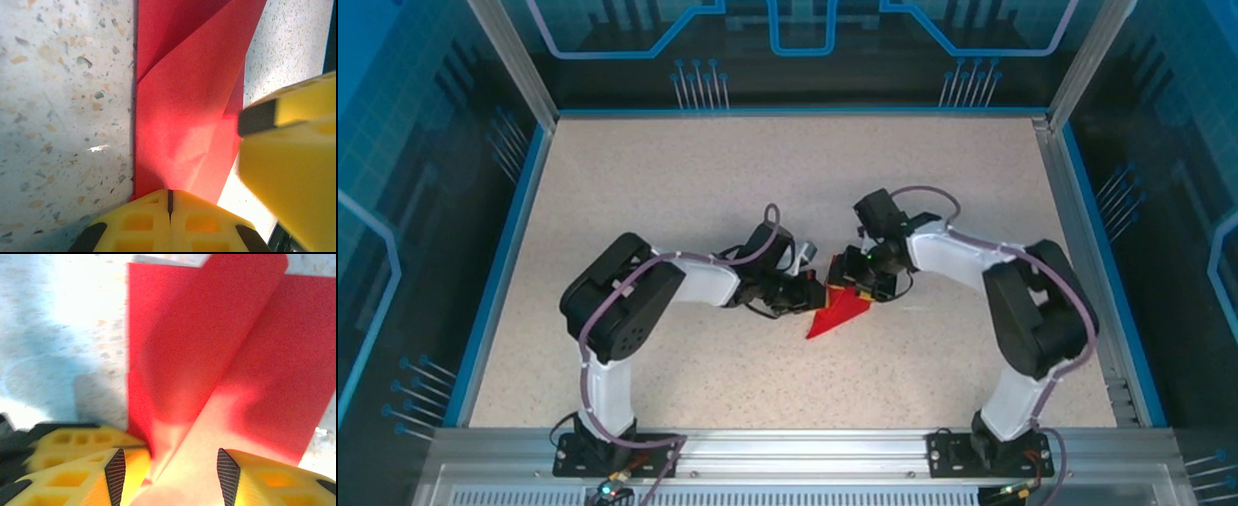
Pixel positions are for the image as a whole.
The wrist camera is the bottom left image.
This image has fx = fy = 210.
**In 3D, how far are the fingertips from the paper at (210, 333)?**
The paper at (210, 333) is 0.058 m away.

